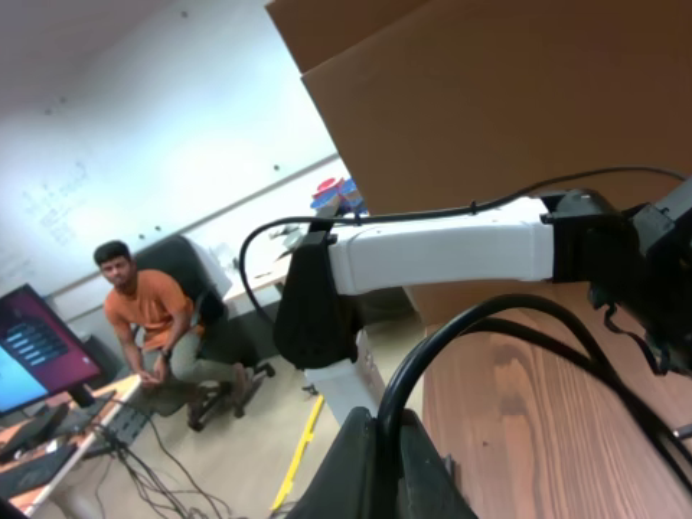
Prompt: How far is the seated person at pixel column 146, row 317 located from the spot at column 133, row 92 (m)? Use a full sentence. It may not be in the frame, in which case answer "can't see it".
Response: The straight-line distance between the seated person at pixel column 146, row 317 and the spot at column 133, row 92 is 1.21 meters.

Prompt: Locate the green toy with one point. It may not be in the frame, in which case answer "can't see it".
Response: can't see it

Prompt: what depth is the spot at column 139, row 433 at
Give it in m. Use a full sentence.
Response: The range from the camera to the spot at column 139, row 433 is 2.98 meters.

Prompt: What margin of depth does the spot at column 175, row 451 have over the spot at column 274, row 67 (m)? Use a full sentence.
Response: Relative to the spot at column 274, row 67, the spot at column 175, row 451 is further back by 0.44 meters.

